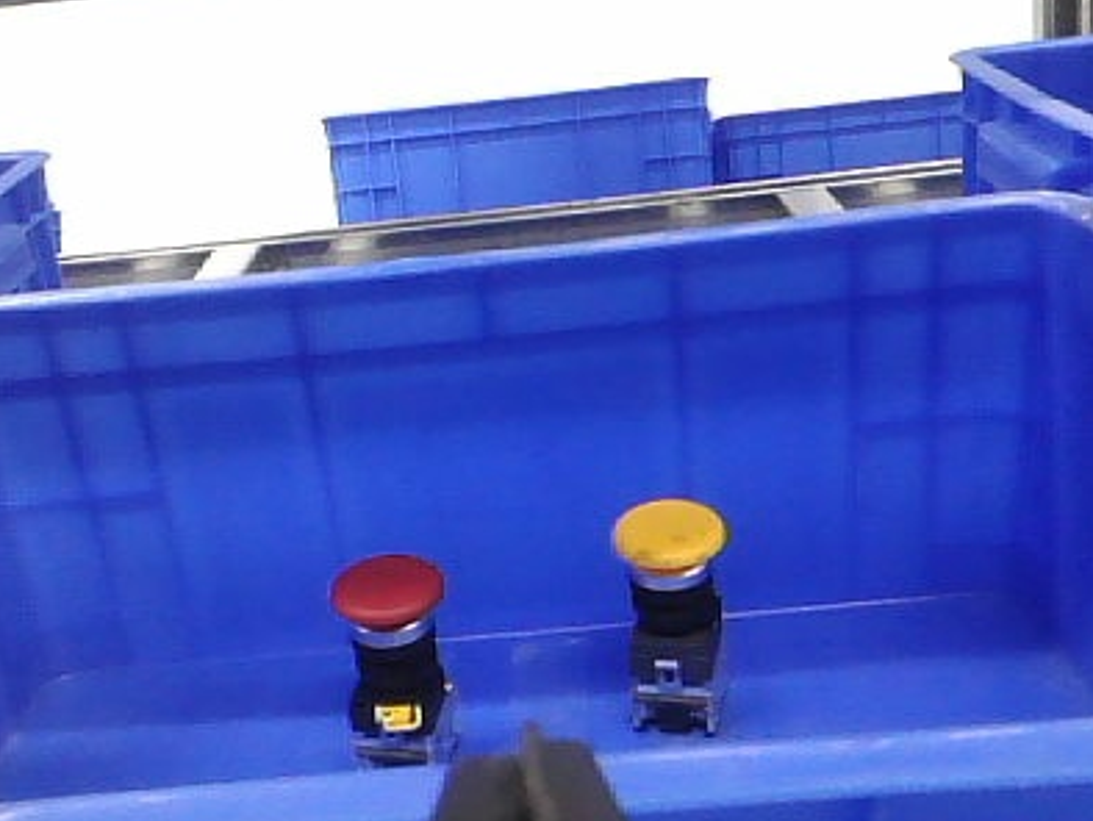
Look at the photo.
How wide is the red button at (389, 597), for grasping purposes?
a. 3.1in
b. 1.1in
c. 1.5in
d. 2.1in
c. 1.5in
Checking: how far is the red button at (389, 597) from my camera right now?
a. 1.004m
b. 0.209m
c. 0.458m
c. 0.458m
